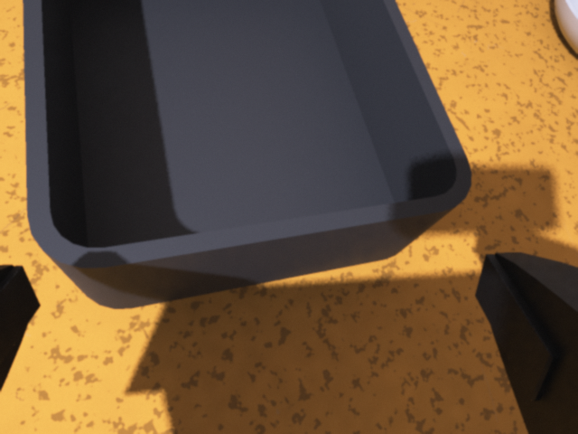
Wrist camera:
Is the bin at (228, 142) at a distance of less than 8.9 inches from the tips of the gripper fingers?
Yes
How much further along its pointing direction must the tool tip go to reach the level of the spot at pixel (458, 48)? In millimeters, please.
Still 208 millimeters.
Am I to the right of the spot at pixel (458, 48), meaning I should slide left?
No
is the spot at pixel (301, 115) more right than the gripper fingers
Yes
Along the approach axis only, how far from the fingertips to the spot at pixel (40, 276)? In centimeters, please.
Something like 5.4 centimeters.
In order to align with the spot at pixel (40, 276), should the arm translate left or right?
Left.
